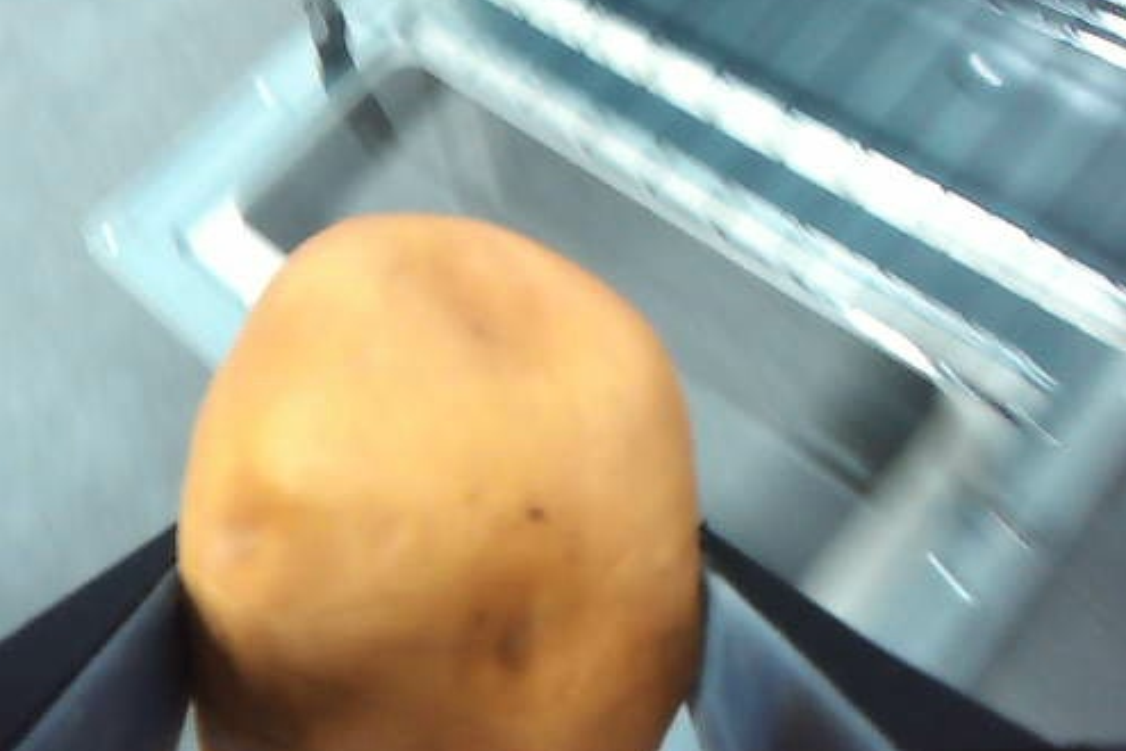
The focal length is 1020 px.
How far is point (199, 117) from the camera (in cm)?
42.5
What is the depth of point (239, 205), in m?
0.35
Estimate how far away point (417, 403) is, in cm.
9.6
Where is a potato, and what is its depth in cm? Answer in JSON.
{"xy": [437, 542], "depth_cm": 9.3}
